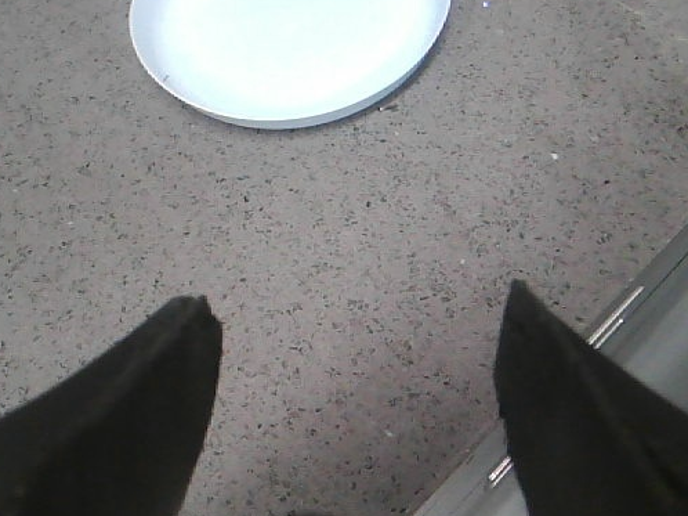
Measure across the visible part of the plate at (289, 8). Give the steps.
Actual span: about 18.1 cm
Opposite edges: (130, 9), (448, 9)
Apparent span = 448 - 130 = 318 px
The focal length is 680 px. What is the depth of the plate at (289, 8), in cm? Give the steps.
Depth = focal length * actual span / apparent span = 680 * 18.1 / 318 = 38.7 cm
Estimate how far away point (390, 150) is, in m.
0.347
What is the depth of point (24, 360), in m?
0.305
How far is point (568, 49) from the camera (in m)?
0.372
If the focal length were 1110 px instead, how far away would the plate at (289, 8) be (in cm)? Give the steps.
Depth = focal length * actual span / apparent span = 1110 * 18.1 / 318 = 63.2 cm
